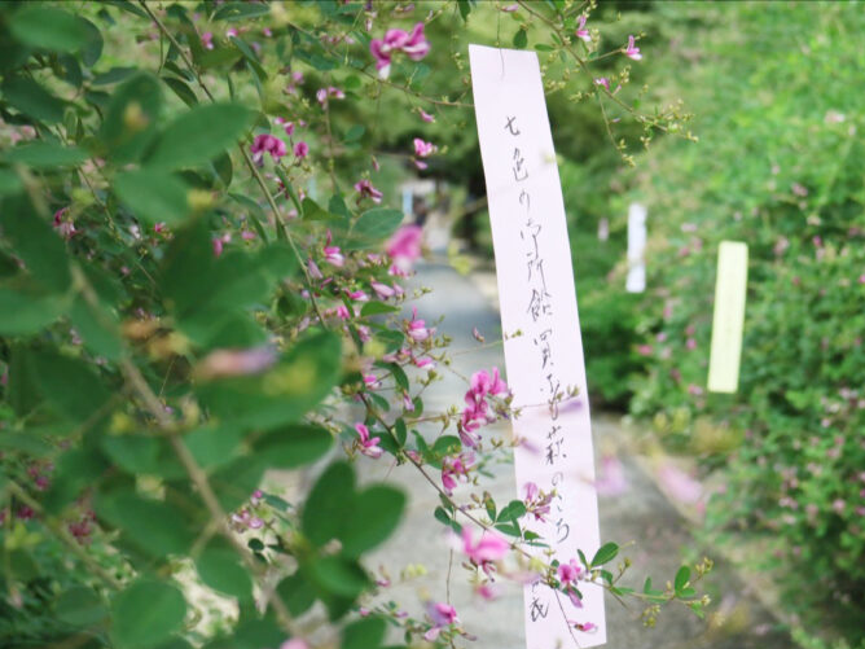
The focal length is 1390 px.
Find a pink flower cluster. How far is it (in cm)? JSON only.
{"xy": [481, 403], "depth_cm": 55.7}
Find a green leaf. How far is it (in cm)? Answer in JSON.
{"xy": [279, 386], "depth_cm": 34.2}
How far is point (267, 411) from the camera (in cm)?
34.3
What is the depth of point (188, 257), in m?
0.369
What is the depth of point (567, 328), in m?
0.638
